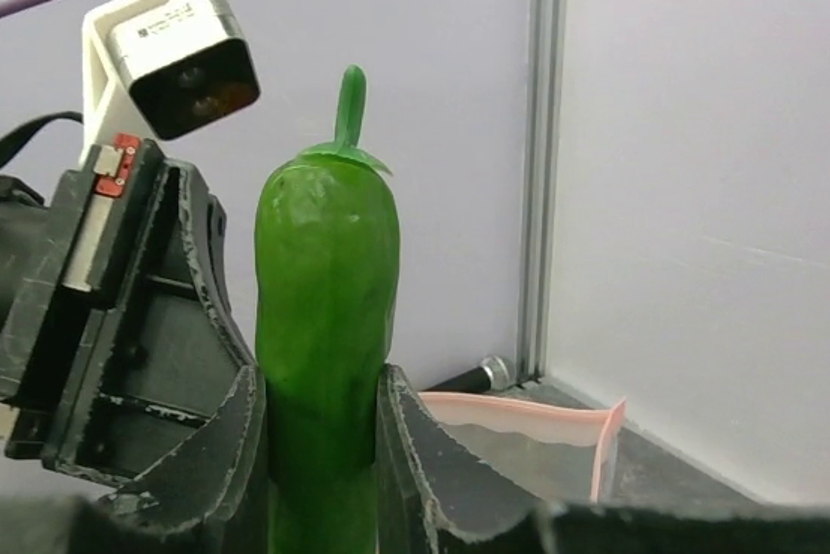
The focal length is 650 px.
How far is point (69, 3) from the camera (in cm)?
57.3
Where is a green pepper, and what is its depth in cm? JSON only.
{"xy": [324, 258], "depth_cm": 12.1}
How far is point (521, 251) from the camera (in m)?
0.890
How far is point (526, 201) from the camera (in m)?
0.862
